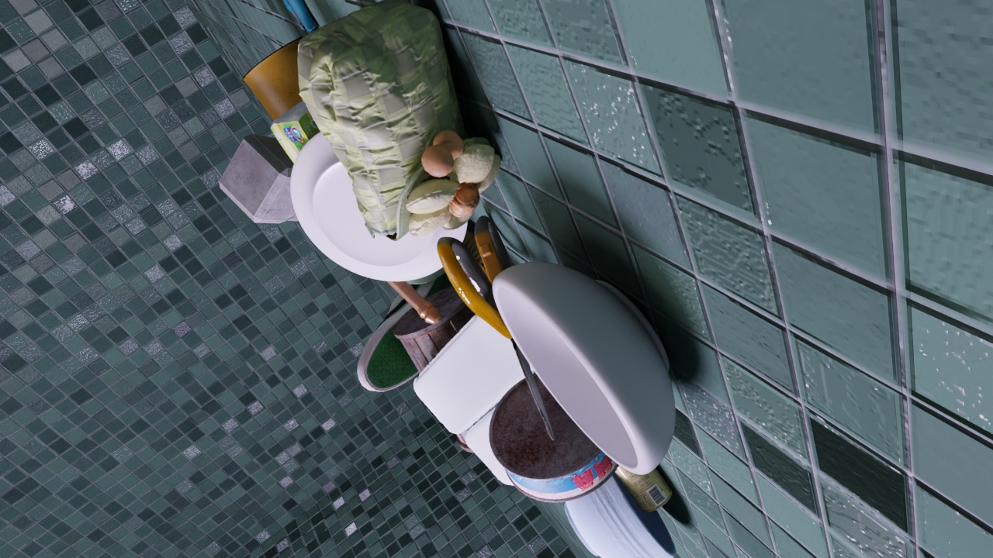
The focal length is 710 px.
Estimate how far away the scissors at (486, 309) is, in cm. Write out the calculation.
Edge pixels: (460, 241), (552, 440)
Actual span across the line of sight ≈ 19.6 cm
Apparent span = √((552 − 460)² + (440 − 241)²) = 219 px
Distance = focal length × actual span ÷ apparent span = 710 × 19.6 ÷ 219 = 63.5 cm
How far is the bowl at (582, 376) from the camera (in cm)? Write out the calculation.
Edge pixels: (503, 270), (659, 464)
Actual span across the line of sight ≈ 18.3 cm
Apparent span = √((659 − 503)² + (464 − 270)²) = 249 px
Distance = focal length × actual span ÷ apparent span = 710 × 18.3 ÷ 249 = 52.2 cm
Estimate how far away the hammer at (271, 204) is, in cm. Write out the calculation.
Edge pixels: (250, 136), (429, 321)
Actual span across the line of sight ≈ 32.8 cm
Apparent span = √((429 − 250)² + (321 − 136)²) = 257 px
Distance = focal length × actual span ÷ apparent span = 710 × 32.8 ÷ 257 = 90.6 cm
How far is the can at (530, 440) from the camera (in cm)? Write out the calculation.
Edge pixels: (501, 398), (587, 493)
Actual span across the line of sight ≈ 12.7 cm
Apparent span = √((587 − 501)² + (493 − 398)²) = 128 px
Distance = focal length × actual span ÷ apparent span = 710 × 12.7 ÷ 128 = 70.4 cm
